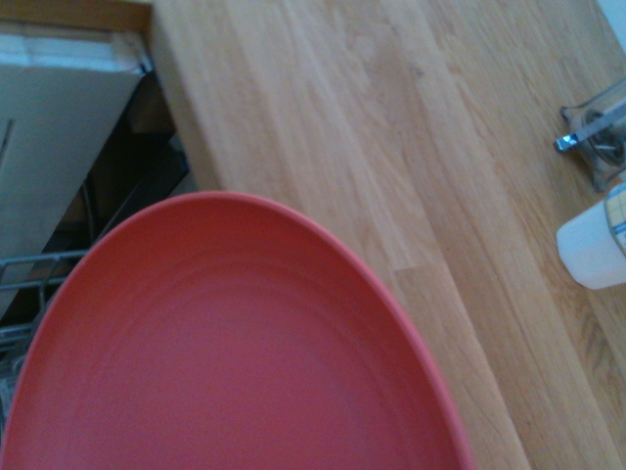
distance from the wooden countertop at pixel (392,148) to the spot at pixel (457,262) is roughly 89mm
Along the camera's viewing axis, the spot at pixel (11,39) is 314mm out.
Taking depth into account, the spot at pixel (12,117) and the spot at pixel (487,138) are 342mm apart.
